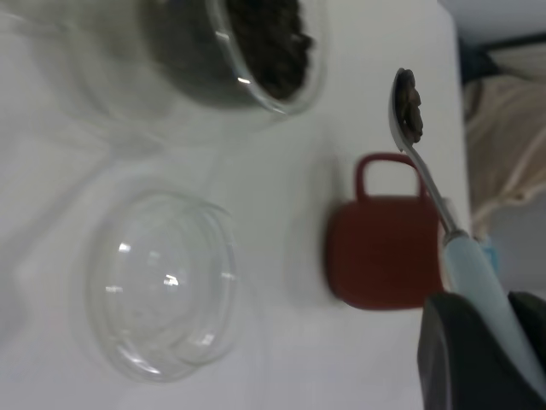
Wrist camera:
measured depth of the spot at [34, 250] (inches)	7.7
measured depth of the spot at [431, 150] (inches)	26.8
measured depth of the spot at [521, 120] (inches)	39.7
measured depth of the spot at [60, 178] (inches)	8.2
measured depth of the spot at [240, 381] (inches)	11.8
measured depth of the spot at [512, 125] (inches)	40.0
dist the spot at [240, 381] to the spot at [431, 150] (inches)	18.6
